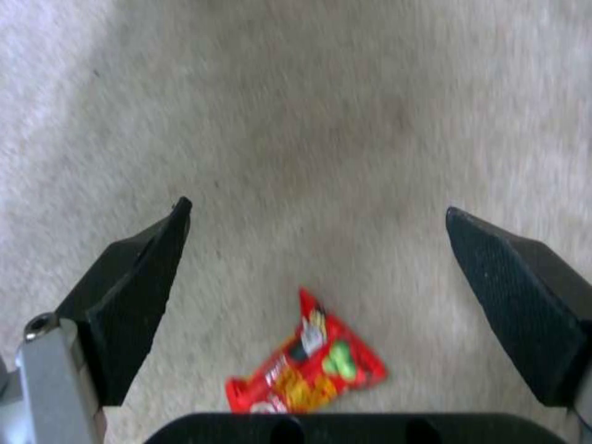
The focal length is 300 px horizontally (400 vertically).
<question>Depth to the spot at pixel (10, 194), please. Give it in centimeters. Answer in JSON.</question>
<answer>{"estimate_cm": 28.3}</answer>
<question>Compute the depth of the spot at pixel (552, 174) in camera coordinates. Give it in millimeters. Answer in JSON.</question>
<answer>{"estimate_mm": 163}</answer>
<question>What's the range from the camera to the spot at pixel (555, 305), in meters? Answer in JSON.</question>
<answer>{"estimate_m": 0.072}</answer>
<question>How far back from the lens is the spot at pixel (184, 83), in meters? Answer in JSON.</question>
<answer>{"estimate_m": 0.256}</answer>
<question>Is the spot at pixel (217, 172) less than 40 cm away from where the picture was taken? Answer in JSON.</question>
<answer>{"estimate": true}</answer>
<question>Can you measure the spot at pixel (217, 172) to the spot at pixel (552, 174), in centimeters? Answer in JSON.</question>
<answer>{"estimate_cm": 21.3}</answer>
